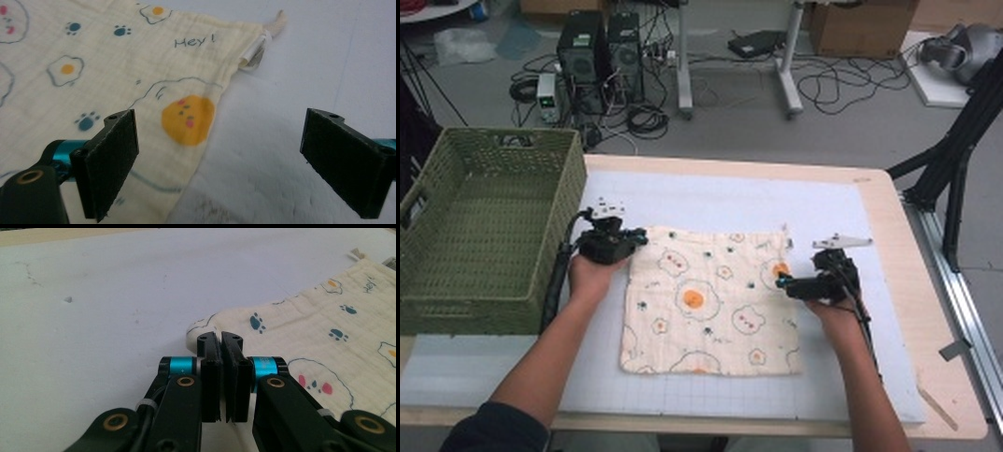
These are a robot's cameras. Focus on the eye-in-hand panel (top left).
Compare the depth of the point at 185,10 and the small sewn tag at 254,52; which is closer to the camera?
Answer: The small sewn tag at 254,52 is closest.
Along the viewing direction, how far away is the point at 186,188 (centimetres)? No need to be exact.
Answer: About 11 centimetres.
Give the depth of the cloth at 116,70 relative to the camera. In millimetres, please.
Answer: The depth is 153 millimetres.
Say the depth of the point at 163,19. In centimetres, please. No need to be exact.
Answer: About 18 centimetres.
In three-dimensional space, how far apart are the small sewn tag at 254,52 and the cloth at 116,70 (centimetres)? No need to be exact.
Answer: That's roughly 11 centimetres.
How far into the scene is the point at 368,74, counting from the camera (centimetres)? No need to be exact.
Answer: Roughly 14 centimetres from the viewpoint.
